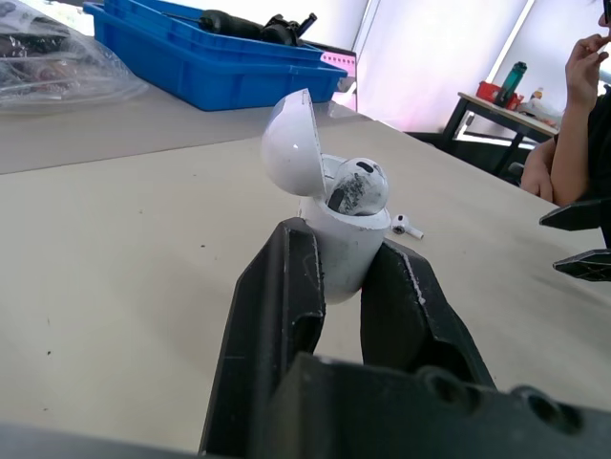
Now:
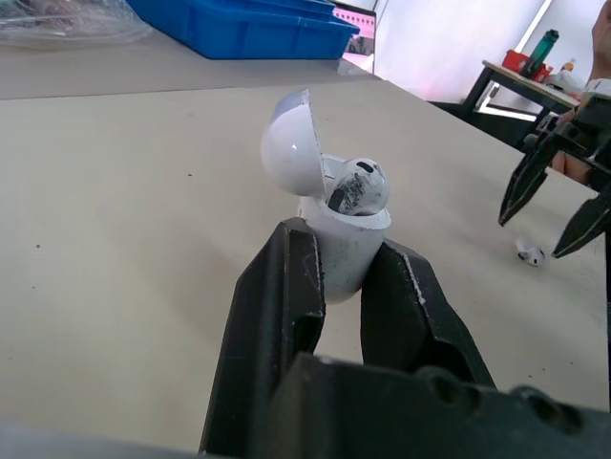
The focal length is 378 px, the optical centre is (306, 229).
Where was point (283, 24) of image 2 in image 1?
[275, 73]
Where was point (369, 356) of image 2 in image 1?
on the gripper
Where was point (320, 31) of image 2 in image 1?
[310, 77]
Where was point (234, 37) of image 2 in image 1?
[229, 89]
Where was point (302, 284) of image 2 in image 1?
on the gripper
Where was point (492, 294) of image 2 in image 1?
[524, 350]
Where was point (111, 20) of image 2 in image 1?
[106, 80]
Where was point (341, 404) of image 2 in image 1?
on the gripper
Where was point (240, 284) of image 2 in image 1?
on the gripper
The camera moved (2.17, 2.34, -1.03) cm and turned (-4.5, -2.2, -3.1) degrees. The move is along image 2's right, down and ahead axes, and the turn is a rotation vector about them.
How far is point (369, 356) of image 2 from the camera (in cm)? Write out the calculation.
Match in image 1: it moves with the camera, so can't triangulate
Estimated depth ≈ 8.3 cm
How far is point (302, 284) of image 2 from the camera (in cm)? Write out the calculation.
Match in image 1: it moves with the camera, so can't triangulate
Estimated depth ≈ 6.7 cm
